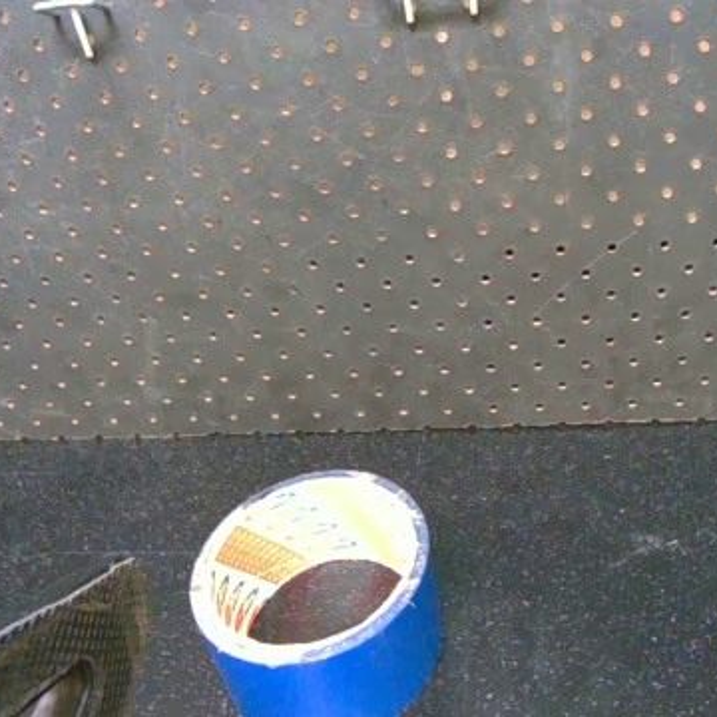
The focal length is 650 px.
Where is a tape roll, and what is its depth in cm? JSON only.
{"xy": [315, 576], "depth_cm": 29.3}
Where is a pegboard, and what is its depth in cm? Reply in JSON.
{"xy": [323, 218], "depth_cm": 33.5}
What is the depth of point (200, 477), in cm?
36.9
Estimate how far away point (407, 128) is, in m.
0.311
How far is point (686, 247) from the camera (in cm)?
32.5
